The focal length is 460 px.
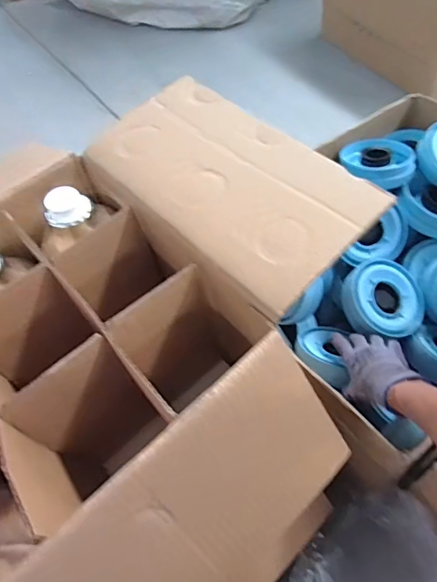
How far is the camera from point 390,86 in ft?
4.467

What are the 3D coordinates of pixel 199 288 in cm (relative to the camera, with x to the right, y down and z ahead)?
(-1.9, -0.3, 51.6)

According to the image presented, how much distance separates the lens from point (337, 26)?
1.537 m

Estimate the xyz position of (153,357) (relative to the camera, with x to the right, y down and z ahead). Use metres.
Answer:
(-0.070, 0.074, 0.526)

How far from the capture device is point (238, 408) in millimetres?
419

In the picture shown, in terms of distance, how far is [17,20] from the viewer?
6.209 ft

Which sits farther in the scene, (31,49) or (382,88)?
(31,49)

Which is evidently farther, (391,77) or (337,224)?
(391,77)

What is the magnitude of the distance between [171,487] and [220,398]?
85mm

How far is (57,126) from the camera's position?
1.538 meters

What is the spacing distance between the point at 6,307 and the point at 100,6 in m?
1.683

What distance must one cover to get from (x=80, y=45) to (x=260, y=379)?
174.2 cm

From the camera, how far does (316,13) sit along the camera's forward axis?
5.487ft

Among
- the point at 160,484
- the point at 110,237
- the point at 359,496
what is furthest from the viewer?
the point at 359,496

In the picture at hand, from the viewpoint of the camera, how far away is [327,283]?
2.614 feet

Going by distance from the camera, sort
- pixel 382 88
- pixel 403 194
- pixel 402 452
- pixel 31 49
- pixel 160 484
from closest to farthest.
pixel 160 484
pixel 402 452
pixel 403 194
pixel 382 88
pixel 31 49

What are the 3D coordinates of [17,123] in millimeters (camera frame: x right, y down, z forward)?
(-633, -539, 1538)

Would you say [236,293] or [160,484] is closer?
[160,484]

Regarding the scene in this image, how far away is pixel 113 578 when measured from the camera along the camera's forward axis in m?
0.396

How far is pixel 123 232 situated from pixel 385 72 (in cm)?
132.9

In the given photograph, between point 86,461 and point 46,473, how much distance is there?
18.5 cm

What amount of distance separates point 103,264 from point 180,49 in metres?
1.428

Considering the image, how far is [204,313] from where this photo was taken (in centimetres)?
60.5
